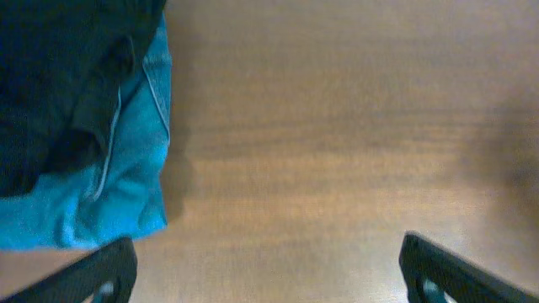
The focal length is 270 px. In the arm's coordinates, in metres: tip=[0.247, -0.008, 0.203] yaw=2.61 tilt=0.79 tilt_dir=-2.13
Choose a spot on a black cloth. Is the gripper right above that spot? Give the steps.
Black cloth: pixel (76, 42)
Going straight down, the gripper lands at: (263, 248)
Error right in the image ≈ -0.175 m
Error up in the image ≈ 0.177 m
Image right, in the arm's axes = (cos(yaw), sin(yaw)) = (cos(2.61), sin(2.61)) = (-0.862, 0.507)
Image up, in the arm's axes = (-sin(yaw), cos(yaw)) = (-0.507, -0.862)
Move = error right · image right + error up · image up = -0.175 · (-0.862, 0.507) + 0.177 · (-0.507, -0.862) = (0.061, -0.241) m
Target = tip + move = (0.247, -0.008) + (0.061, -0.241) = (0.308, -0.249) m
Length of the move = √(0.061² + (-0.241)²) = 0.249 m
Lined up (within 0.02 m)? 0.249 ≥ 0.02, so no
